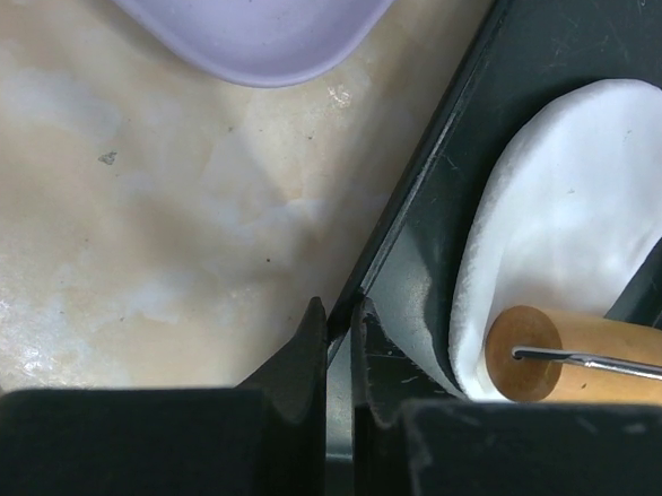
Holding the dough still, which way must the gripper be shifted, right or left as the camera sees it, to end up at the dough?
Right
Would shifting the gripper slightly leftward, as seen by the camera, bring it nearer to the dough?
No
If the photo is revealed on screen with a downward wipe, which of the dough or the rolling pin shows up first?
The dough
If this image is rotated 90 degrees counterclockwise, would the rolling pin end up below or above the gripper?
Above
